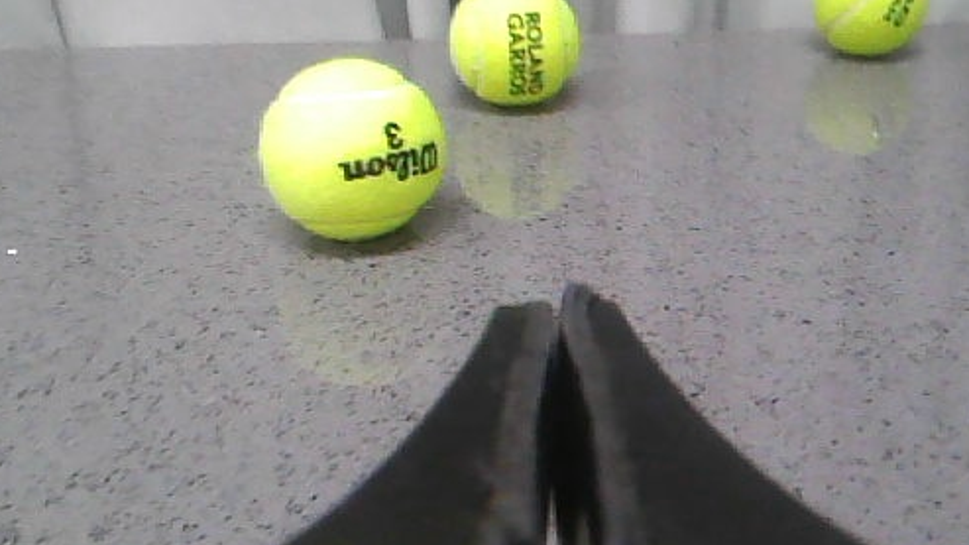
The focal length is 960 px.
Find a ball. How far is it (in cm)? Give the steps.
Location: (352, 144)
Edges: (279, 95), (421, 204)
Apparent span = √((421 - 279)² + (204 - 95)²) = 179 px
Physical span ≈ 6.4 cm
Depth = focal length · physical span / apparent span = 960 · 6.4 / 179 = 34.3 cm
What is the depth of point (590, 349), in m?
0.10
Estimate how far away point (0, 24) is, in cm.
59.8
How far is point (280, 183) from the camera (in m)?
0.34
